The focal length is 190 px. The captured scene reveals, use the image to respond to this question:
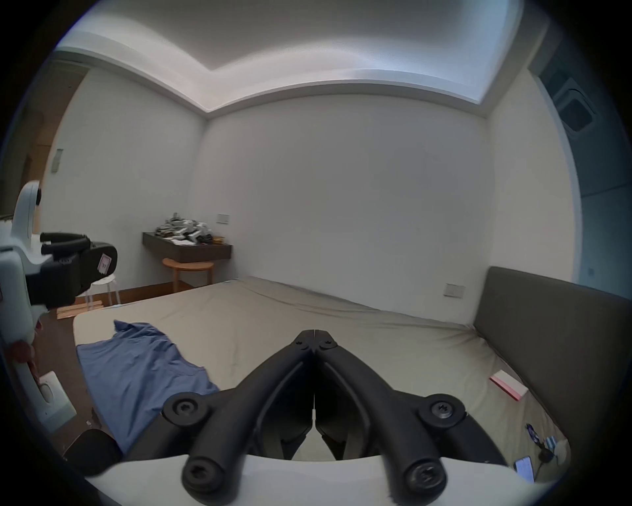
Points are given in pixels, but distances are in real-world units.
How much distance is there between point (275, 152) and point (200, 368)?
1.720 metres

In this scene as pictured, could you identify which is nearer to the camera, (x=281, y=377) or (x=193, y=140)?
(x=281, y=377)

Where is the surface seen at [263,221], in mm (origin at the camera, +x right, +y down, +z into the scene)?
(-477, -286, 1630)

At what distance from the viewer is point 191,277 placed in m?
1.962

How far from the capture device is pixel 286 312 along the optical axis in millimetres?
1065

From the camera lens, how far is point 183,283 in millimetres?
2003

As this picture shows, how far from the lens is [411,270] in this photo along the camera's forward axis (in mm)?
1269

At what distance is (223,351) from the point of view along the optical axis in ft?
1.932

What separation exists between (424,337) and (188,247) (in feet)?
5.903

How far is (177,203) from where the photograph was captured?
6.137ft

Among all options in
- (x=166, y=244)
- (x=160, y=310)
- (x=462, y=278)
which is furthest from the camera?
(x=166, y=244)

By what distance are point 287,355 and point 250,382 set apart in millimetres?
25

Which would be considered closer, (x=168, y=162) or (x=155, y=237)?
(x=155, y=237)

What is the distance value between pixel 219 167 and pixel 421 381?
2.461 meters

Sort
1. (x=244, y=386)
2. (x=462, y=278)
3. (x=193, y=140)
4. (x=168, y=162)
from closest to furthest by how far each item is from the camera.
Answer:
(x=244, y=386) → (x=462, y=278) → (x=168, y=162) → (x=193, y=140)

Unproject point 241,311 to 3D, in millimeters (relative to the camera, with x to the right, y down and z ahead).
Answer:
(-410, 321, 949)

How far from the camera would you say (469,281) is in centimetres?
111.6

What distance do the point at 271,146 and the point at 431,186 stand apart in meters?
1.458

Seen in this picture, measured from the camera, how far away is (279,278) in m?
1.610

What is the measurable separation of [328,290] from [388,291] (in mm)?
475

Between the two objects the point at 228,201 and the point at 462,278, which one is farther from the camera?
the point at 228,201

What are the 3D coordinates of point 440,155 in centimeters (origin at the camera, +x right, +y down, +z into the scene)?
(98.6, -77.9, 113.8)

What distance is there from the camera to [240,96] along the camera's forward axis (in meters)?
1.534
